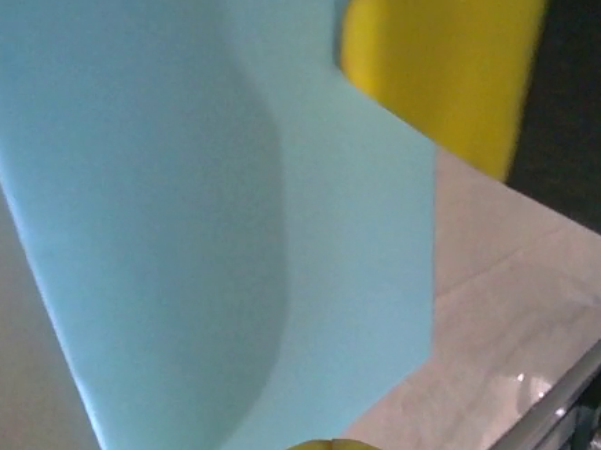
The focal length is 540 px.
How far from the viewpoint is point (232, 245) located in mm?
100

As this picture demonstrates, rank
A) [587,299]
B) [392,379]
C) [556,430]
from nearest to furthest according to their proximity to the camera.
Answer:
[392,379]
[587,299]
[556,430]

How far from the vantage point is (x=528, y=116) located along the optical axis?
3.16 inches

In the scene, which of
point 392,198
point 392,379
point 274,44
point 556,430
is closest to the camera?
point 274,44

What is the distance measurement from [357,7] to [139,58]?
0.040 metres

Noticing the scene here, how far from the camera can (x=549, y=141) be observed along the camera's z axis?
3.19 inches

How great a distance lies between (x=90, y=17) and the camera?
0.074m

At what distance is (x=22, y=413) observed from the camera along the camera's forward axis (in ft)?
0.265

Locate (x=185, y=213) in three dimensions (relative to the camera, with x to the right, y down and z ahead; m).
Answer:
(-0.019, -0.002, 0.091)

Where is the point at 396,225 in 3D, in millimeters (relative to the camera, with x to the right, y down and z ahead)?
(24, 0, 132)

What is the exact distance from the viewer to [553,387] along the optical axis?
25.8cm

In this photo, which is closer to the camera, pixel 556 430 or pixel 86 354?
pixel 86 354

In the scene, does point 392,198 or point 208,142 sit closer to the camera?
point 208,142

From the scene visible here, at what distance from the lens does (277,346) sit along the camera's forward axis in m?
0.115

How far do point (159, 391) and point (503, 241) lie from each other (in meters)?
0.124

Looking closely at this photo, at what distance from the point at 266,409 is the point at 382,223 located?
50 millimetres

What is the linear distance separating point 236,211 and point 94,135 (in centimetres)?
2.8

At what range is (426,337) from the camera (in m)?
0.157

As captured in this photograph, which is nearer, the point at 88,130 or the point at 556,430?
the point at 88,130

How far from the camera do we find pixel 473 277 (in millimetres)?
168

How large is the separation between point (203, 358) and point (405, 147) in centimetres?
6.6

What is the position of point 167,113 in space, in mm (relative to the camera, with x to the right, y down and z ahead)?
(-20, -17, 85)

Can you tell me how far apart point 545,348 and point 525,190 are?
0.574 feet
